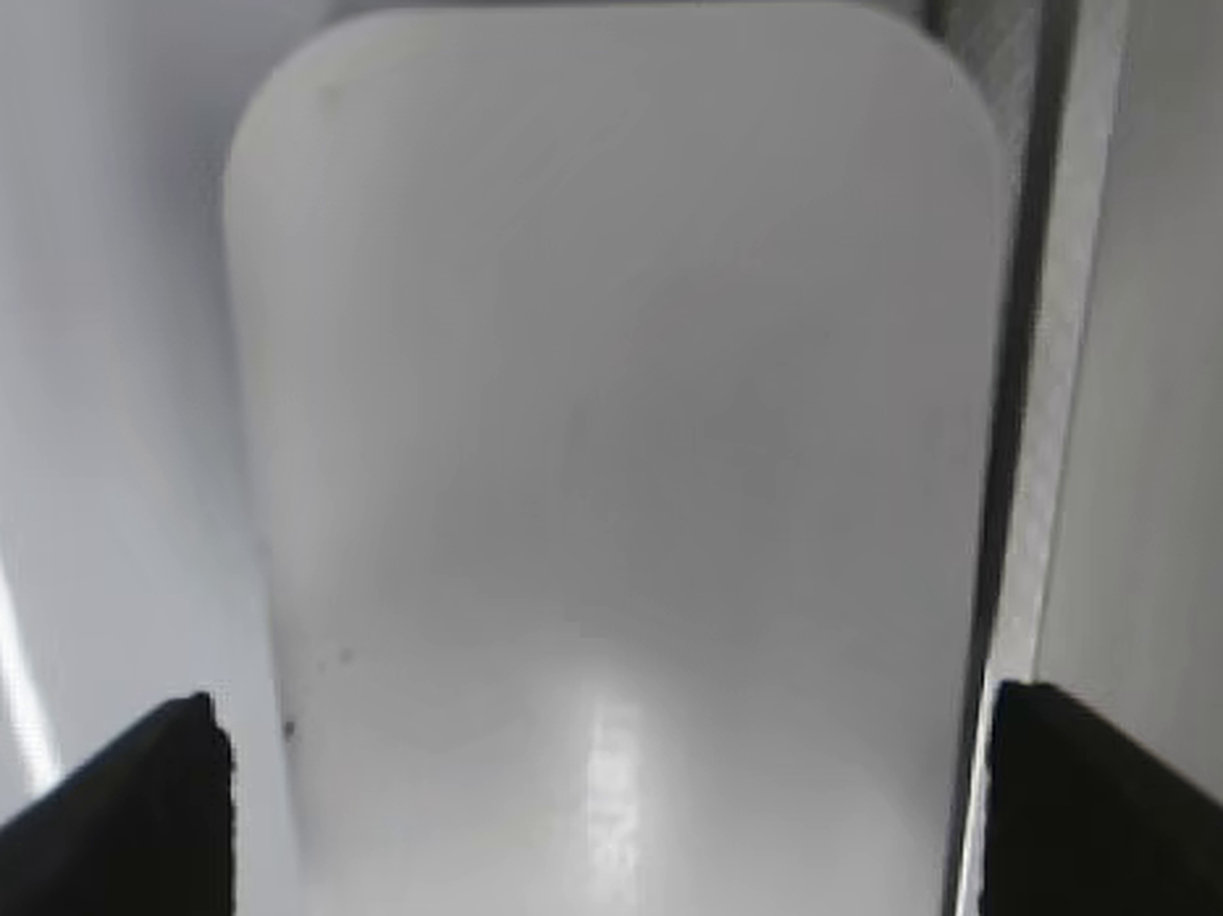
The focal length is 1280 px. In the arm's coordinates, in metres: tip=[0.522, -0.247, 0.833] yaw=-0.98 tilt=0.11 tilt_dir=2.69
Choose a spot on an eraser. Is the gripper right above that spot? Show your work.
Eraser: pixel (610, 607)
Spot straight below the gripper: (602, 776)
Gap right in the picture ≈ 0.000 m
Gap up in the picture ≈ 0.020 m
Picture right, in the arm's axes = (cos(yaw), sin(yaw)) = (cos(-0.98), sin(-0.98)) = (0.557, -0.830)
Picture up, in the arm's axes = (-sin(yaw), cos(yaw)) = (0.830, 0.557)
Move = gap right × picture right + gap up × picture up = 0.000 × (0.557, -0.830) + 0.020 × (0.830, 0.557) = (0.017, 0.011) m
New position = tip + move = (0.522, -0.247) + (0.017, 0.011) = (0.539, -0.236) m
Length of the move = √(0.017² + 0.011²) = 0.02025 m
Lined up (within 0.02 m)? 0.02025 ≥ 0.02, so no
